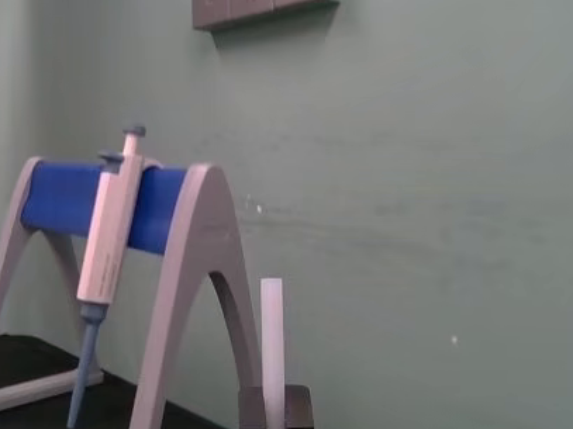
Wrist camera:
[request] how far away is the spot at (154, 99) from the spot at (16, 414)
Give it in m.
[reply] 0.617
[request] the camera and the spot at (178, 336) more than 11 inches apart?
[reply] Yes
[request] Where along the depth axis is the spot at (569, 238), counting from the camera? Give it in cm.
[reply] 60.0
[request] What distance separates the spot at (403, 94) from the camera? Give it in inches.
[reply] 27.6
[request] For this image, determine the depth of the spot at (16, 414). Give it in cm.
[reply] 56.5
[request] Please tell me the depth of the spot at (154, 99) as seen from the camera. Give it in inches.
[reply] 39.7
